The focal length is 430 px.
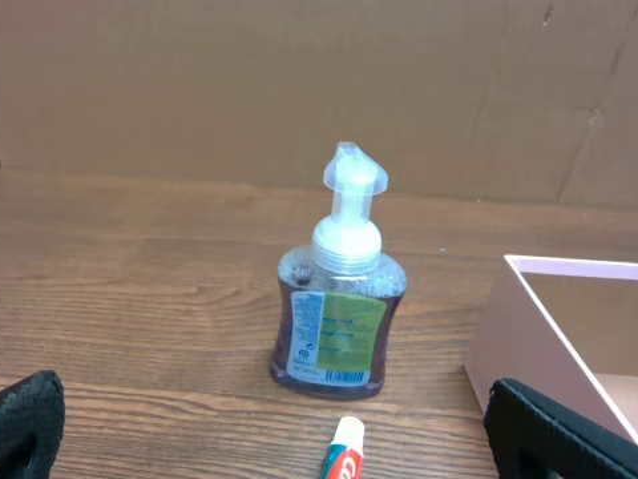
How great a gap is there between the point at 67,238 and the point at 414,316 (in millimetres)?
372

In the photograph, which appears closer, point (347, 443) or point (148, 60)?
point (347, 443)

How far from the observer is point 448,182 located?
62.9 cm

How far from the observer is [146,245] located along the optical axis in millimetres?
456

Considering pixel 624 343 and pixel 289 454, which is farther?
pixel 624 343

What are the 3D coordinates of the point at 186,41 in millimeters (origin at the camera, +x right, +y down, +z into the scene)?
(-162, -242, 515)

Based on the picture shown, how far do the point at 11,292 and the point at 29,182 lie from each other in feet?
0.859

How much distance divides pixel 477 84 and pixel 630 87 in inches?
7.44

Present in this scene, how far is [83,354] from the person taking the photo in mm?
316

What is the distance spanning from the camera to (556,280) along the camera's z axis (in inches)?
12.15

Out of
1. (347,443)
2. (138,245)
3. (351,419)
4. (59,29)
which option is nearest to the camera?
(347,443)

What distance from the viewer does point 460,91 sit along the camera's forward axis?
0.564m

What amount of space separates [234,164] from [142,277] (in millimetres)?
246

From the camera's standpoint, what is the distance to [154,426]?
10.72 inches

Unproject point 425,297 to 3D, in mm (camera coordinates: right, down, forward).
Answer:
(102, 56, 427)

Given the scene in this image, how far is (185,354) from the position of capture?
0.328 metres

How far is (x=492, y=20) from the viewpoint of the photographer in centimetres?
52.3

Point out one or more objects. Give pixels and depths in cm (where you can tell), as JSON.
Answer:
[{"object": "small toothpaste tube", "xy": [344, 451], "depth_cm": 25.2}, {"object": "brown cardboard wall", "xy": [250, 92], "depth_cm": 55.0}, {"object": "clear pump soap bottle", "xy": [338, 319]}]
